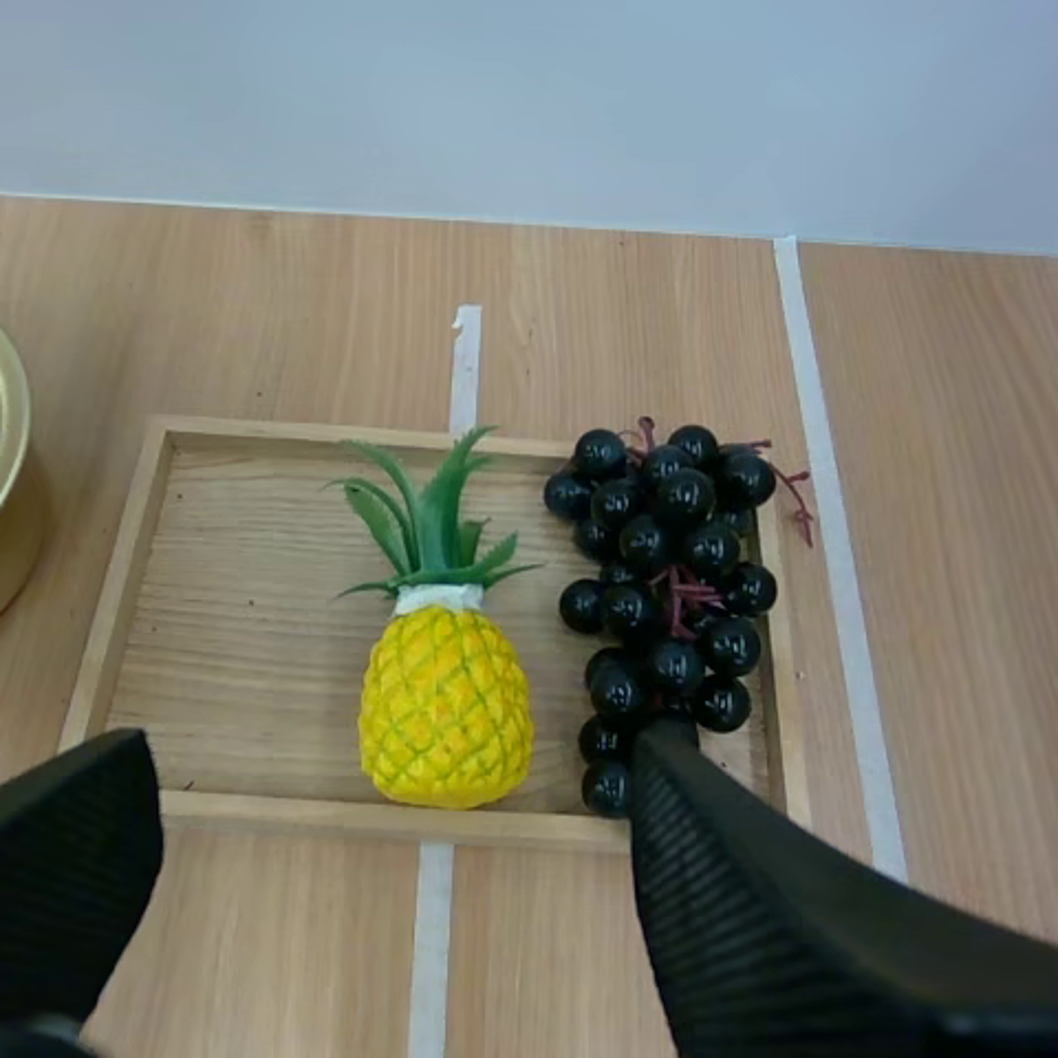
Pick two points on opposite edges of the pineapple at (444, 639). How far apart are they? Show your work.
Actual size ≈ 11.0 cm
Endpoints: (432, 478), (457, 808)
Size in pixels = √((457 − 432)² + (808 − 478)²) = 331 px
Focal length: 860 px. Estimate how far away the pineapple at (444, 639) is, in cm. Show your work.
Depth = focal length × actual size ÷ size in pixels = 860 × 11.0 ÷ 331 = 28.6 cm
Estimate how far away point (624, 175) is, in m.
0.417
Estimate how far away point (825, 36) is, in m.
0.352
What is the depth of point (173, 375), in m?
0.395
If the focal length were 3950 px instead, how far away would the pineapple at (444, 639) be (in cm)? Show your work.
Depth = focal length × actual size ÷ size in pixels = 3950 × 11.0 ÷ 331 = 131.3 cm
